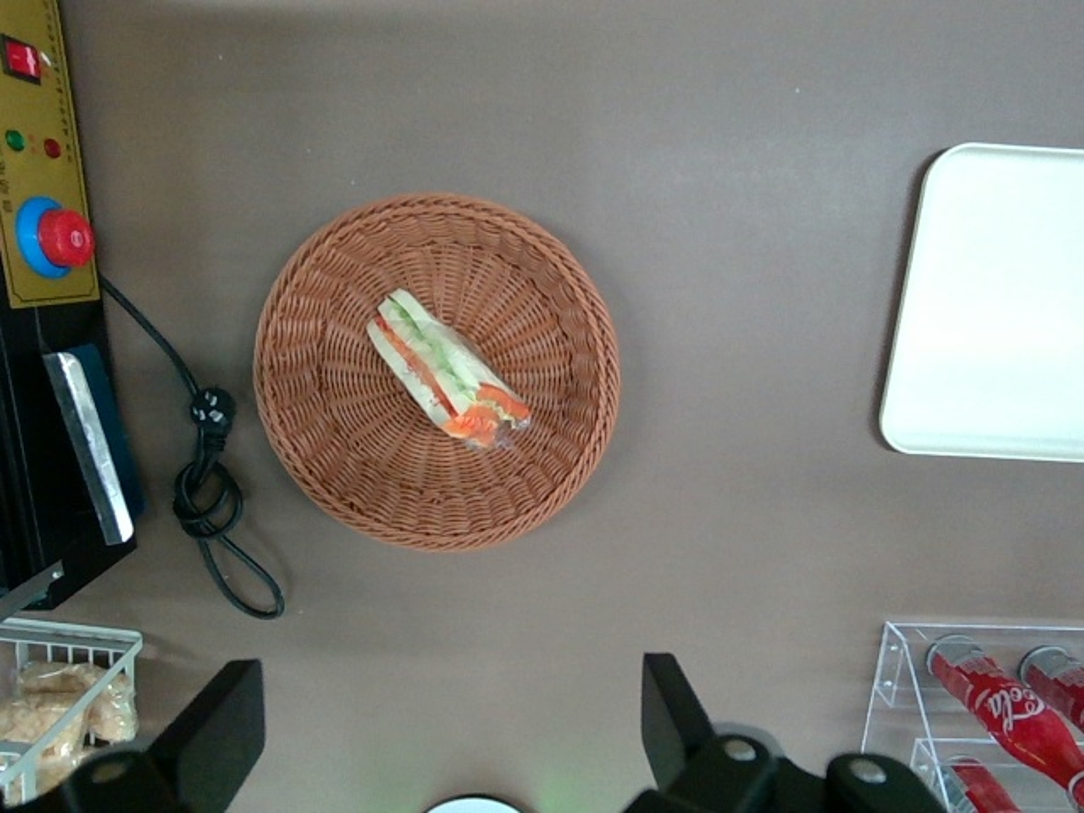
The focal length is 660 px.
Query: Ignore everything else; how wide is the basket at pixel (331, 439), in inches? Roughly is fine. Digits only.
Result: 11
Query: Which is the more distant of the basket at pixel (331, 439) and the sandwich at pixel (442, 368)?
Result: basket
